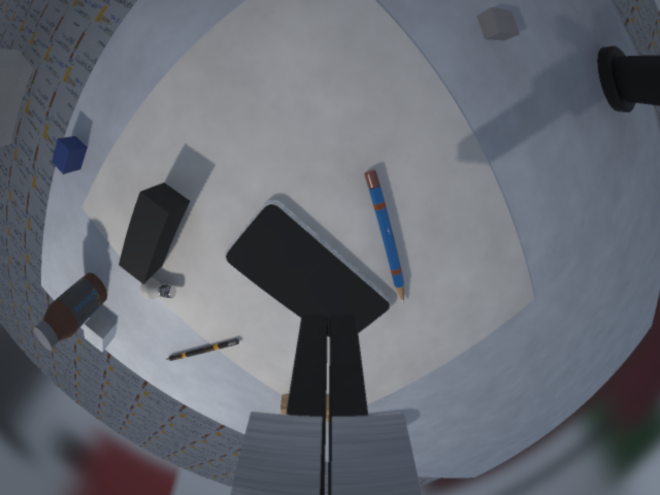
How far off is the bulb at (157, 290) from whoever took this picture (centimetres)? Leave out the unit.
21.2
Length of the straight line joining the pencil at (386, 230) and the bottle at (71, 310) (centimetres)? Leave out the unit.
32.9
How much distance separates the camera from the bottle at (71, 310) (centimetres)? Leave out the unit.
17.3
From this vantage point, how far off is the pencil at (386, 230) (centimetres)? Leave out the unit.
20.5
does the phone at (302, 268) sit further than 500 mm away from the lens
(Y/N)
N
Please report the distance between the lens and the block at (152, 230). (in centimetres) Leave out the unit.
16.9
